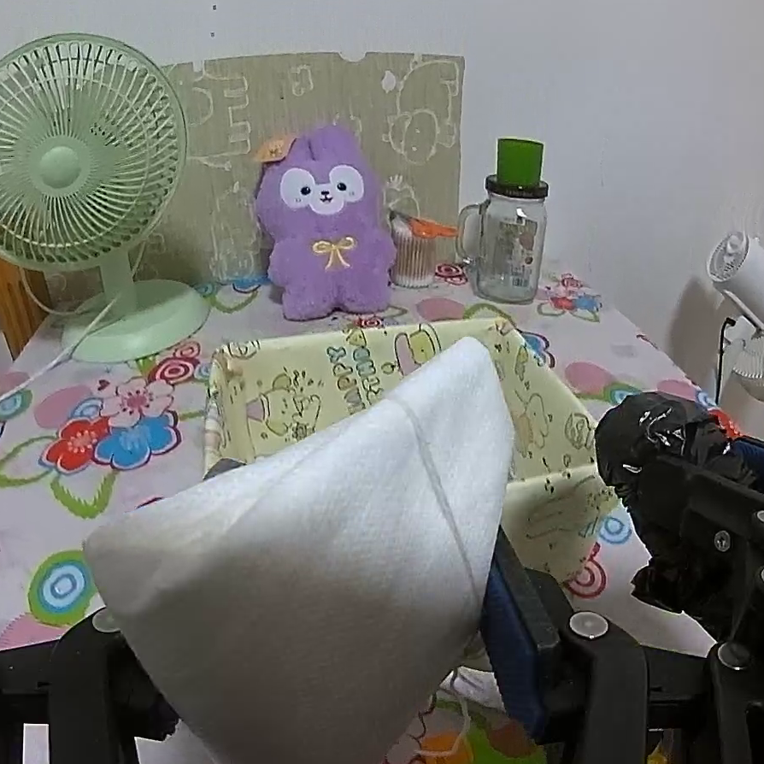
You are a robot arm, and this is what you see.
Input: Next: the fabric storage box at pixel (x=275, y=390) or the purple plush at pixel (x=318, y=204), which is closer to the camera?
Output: fabric storage box
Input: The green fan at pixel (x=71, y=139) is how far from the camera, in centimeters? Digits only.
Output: 34.1
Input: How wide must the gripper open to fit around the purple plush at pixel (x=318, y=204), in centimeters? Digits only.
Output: 12.1
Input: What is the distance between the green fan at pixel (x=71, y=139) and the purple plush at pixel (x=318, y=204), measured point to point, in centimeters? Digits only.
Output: 26.6
